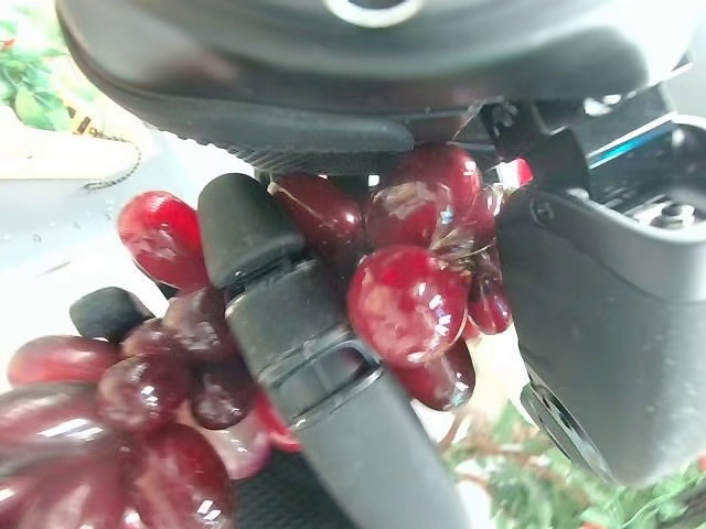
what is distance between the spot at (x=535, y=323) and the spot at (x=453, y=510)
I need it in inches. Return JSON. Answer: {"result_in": 2.1}
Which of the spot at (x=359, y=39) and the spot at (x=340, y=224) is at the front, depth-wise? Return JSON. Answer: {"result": "spot at (x=359, y=39)"}
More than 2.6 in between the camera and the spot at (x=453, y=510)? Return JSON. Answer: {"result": true}
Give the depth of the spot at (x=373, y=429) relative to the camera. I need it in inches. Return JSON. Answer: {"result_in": 2.9}
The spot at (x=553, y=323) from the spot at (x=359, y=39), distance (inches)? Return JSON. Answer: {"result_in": 2.5}
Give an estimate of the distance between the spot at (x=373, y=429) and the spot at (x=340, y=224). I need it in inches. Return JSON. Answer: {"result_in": 1.9}
